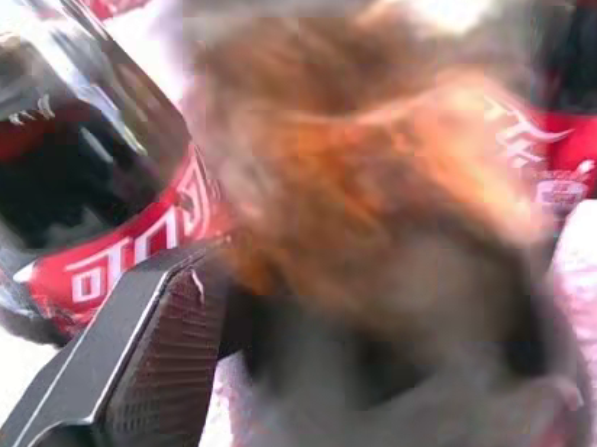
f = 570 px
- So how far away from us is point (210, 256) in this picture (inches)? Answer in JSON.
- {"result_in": 3}
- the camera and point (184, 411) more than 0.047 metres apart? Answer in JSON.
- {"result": true}
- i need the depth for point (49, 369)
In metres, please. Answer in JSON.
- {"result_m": 0.06}
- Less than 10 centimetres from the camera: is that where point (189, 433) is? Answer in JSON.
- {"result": true}
